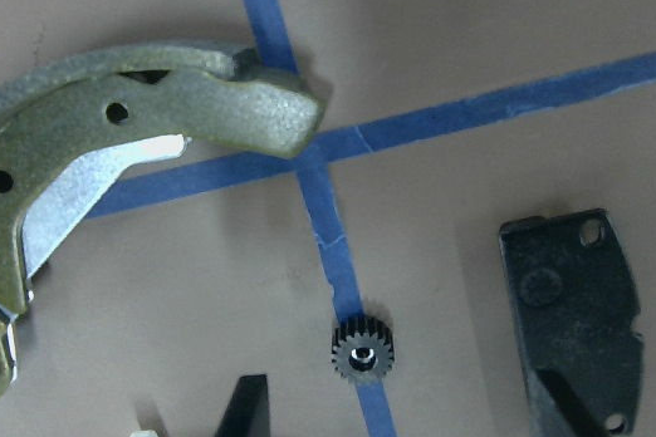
Please estimate the fingertips' distance from the olive-green curved brake shoe.
Options: 0.19 m | 0.29 m | 0.45 m | 0.12 m

0.12 m

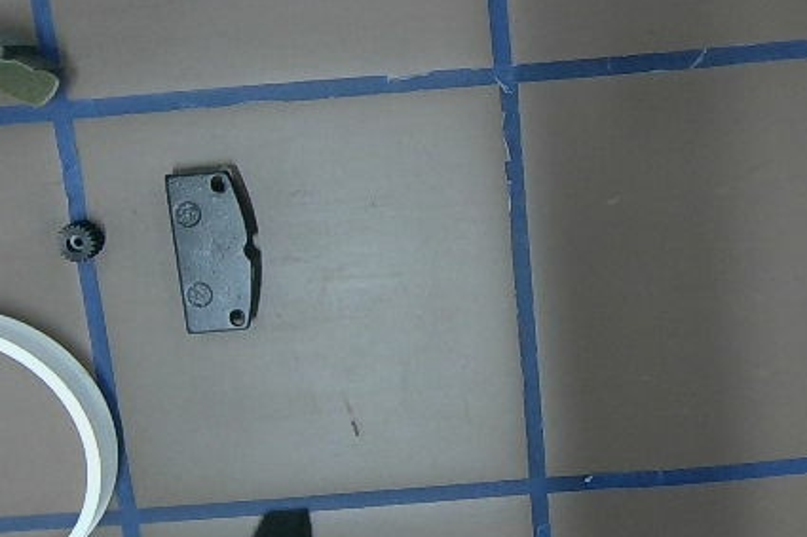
Please estimate the fingertips' distance from the small black bearing gear.
Options: 0.65 m | 0.16 m | 0.41 m | 0.26 m

0.41 m

